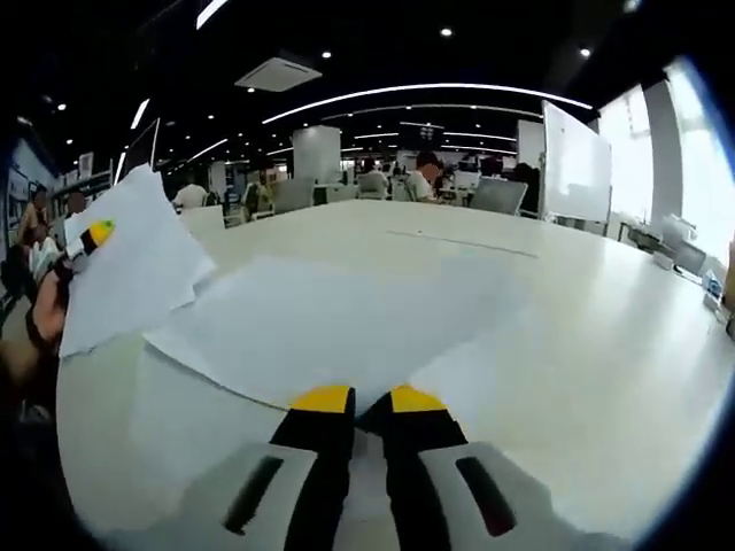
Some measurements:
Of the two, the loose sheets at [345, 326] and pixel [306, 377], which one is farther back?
The loose sheets at [345, 326]
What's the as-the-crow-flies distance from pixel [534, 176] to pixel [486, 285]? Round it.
2.6 m
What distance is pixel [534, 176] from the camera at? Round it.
2.0 m
